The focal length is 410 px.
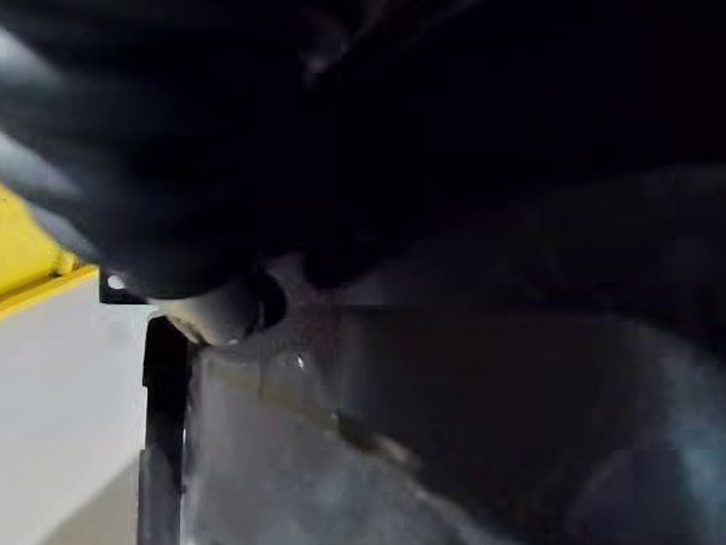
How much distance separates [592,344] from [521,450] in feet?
0.077

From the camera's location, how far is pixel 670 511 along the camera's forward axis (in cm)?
6.6

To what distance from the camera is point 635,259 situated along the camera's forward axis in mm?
74

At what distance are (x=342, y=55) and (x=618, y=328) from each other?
0.216 ft

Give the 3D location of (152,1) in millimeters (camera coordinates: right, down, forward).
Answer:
(-23, -29, 43)

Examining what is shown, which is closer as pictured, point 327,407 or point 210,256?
point 210,256

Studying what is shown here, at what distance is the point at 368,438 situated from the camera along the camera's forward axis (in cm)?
10.2

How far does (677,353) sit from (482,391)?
3.2 cm

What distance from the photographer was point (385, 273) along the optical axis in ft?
0.318

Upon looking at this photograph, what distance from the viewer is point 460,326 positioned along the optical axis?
8.8cm

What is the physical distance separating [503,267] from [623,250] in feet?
0.064

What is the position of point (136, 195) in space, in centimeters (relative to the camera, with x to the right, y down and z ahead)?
(-3.6, -1.2, 6.2)

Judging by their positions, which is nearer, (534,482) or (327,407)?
(534,482)

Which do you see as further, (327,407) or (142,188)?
(327,407)

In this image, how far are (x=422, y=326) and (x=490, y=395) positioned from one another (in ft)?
0.064

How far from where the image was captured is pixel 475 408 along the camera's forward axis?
85mm

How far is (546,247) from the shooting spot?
0.265 ft

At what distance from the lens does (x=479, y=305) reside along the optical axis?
0.285ft

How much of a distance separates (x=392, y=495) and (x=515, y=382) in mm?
42

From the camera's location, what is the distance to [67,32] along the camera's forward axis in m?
0.043

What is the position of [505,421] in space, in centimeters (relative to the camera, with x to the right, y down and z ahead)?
(2.7, 2.9, 8.2)
